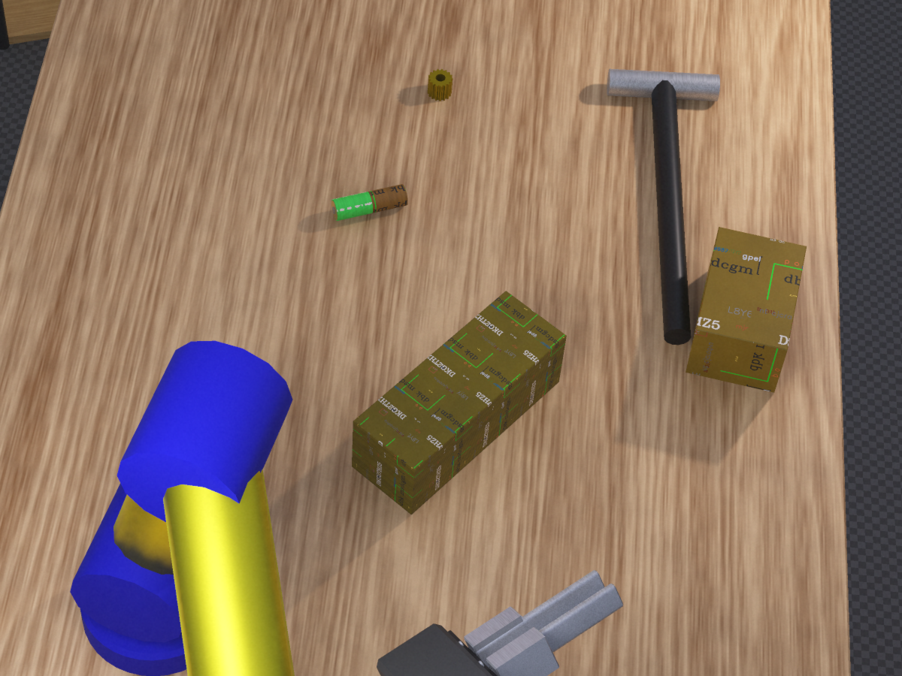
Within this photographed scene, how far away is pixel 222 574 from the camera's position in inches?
56.11

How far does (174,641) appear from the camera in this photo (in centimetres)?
167.0

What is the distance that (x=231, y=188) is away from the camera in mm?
2000

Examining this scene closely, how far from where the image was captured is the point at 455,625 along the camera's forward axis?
1732 millimetres

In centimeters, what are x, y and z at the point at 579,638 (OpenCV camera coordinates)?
(10.7, 24.9, 173.1)

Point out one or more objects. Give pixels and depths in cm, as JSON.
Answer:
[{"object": "gear", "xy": [440, 85], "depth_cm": 206.7}, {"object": "box", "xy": [746, 309], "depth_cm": 186.2}]

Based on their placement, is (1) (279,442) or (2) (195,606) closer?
(2) (195,606)

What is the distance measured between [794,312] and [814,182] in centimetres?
16.4

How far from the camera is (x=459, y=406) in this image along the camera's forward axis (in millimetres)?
1776

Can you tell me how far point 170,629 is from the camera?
64.08 inches

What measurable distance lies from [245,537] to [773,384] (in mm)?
625

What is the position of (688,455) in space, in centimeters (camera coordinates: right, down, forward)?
(21.0, 10.4, 184.5)

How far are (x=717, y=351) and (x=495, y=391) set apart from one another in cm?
21.6

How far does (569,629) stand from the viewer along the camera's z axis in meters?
1.456

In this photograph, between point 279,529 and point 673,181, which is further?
point 673,181

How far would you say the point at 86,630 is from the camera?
5.538ft

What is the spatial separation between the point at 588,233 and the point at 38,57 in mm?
1630

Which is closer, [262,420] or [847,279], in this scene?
[262,420]
